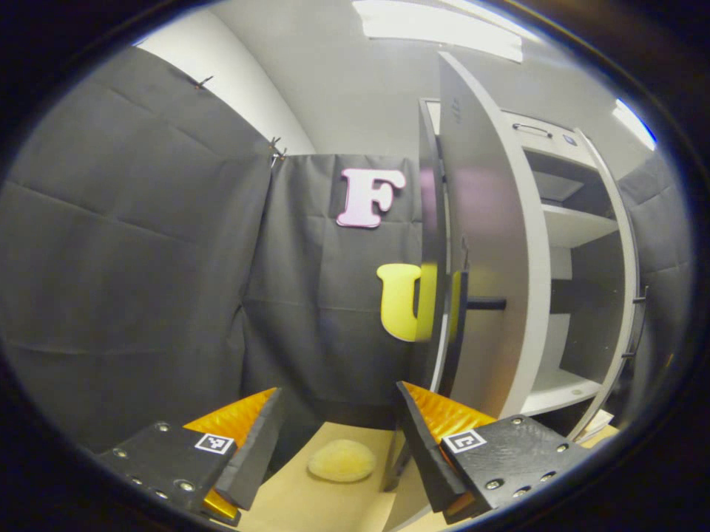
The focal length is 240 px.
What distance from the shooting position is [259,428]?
0.081 metres

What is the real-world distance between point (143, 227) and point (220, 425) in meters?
0.688

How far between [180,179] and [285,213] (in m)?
0.477

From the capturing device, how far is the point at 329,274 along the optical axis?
0.853 m

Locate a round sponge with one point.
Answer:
(342,460)

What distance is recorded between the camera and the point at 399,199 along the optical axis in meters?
0.927

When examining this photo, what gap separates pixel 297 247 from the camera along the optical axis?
902mm

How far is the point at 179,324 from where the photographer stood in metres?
0.556

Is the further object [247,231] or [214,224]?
[247,231]

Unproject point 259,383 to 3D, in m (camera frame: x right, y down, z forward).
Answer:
(-0.361, 0.519, 0.753)

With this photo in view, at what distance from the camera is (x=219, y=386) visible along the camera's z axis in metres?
0.636

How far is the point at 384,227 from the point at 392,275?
22.0cm

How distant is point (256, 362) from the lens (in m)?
0.776

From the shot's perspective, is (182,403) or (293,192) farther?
(293,192)

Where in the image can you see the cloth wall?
[131,258]

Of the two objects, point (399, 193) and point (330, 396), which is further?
point (399, 193)

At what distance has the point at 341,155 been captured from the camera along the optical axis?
1065mm

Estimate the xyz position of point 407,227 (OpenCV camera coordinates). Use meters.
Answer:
(0.200, -0.168, 0.876)

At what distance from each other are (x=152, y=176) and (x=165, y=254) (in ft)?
0.947
